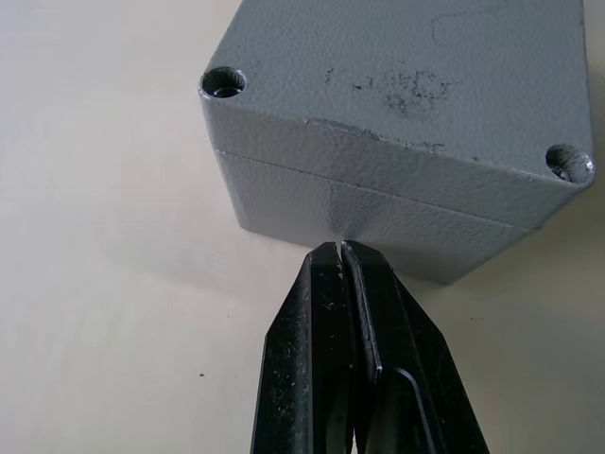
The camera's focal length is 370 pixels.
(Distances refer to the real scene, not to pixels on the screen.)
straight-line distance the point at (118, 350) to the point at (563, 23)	134 mm.
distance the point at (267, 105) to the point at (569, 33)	67 mm.
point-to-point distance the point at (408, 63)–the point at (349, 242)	43 mm.
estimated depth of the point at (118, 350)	101 mm.
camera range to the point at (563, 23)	79 mm.
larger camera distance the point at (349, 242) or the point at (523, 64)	The point at (349, 242).
